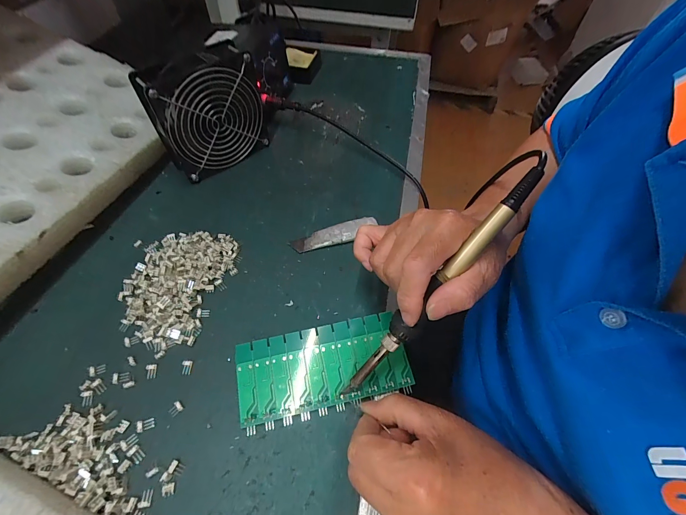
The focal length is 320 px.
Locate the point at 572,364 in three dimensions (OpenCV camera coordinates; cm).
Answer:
(14.8, 6.9, 20.5)

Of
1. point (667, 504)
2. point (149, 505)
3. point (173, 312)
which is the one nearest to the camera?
point (667, 504)

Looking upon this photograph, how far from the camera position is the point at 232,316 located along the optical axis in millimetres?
295

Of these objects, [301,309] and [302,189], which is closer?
[301,309]

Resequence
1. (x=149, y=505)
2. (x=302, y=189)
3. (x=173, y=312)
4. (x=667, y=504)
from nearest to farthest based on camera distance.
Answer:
1. (x=667, y=504)
2. (x=149, y=505)
3. (x=173, y=312)
4. (x=302, y=189)

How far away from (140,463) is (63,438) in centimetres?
6.2

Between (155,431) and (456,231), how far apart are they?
26.7cm

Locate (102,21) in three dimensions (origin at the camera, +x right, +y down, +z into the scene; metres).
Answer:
(-0.439, -0.430, 0.576)

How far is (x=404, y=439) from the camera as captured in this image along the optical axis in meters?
0.215

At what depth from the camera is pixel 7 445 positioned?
9.06 inches

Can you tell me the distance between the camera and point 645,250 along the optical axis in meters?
0.179

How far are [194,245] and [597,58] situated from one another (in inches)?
25.30

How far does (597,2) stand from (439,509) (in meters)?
2.885

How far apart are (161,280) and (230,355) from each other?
10.1cm

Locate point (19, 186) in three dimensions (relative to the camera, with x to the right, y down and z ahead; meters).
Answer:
(-0.305, -0.067, 0.297)

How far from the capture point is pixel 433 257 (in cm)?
20.1

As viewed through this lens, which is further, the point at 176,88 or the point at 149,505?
the point at 176,88

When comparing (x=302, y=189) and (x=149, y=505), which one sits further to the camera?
(x=302, y=189)

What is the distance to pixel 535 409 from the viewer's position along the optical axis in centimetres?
24.8

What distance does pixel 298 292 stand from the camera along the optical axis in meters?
0.310

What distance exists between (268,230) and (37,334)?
0.223m

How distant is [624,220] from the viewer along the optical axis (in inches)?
7.65

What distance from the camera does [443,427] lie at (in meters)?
0.202
